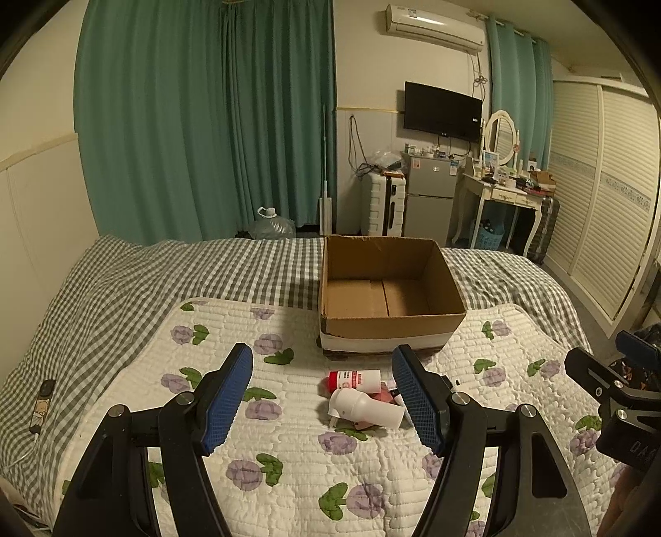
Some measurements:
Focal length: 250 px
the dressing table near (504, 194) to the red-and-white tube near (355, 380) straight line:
2.011 metres
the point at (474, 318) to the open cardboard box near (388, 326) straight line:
0.246 metres
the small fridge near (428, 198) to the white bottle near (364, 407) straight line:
1.796 metres
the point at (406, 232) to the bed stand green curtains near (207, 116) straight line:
1.752 metres
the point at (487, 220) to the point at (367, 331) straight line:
2.226 metres
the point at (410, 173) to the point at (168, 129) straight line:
1.594 metres
